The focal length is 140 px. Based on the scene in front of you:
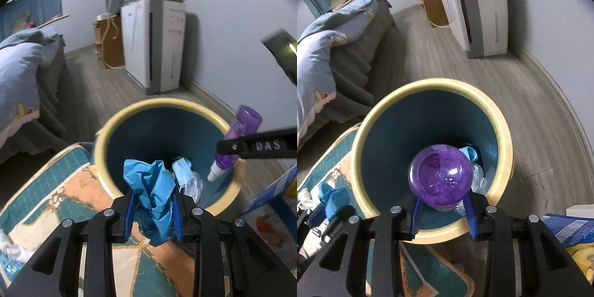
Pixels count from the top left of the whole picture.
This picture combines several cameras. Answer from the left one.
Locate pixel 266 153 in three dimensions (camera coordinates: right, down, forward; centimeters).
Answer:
(7.6, 0.3, 6.7)

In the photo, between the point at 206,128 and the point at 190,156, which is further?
the point at 190,156

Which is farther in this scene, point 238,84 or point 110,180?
point 238,84

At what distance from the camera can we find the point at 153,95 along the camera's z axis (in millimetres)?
797

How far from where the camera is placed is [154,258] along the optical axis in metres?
0.145

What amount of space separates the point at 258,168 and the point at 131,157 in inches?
21.54

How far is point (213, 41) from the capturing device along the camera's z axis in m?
0.483

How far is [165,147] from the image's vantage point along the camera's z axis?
15.39 inches

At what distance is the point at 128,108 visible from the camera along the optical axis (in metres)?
0.284

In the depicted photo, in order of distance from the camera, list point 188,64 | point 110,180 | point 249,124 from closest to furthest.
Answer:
point 249,124 < point 110,180 < point 188,64

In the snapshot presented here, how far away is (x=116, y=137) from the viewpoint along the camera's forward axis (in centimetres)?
26.3

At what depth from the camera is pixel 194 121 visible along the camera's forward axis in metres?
0.308

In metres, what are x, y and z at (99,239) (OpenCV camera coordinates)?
(-0.023, 0.041, 0.052)

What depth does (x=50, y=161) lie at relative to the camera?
0.787 feet

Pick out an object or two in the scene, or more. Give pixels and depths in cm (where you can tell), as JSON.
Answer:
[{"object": "trash bin", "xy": [113, 123], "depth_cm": 25.9}, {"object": "bed", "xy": [2, 75]}, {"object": "purple bottle", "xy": [243, 123], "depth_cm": 12.6}, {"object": "white appliance", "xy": [154, 41], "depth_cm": 53.9}, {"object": "crumpled blue paper", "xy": [152, 185], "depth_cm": 10.3}, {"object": "white wad", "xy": [6, 244]}]

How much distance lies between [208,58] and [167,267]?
2.667 feet

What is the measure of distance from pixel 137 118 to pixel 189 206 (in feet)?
0.804

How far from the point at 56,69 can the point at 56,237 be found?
118.2 cm
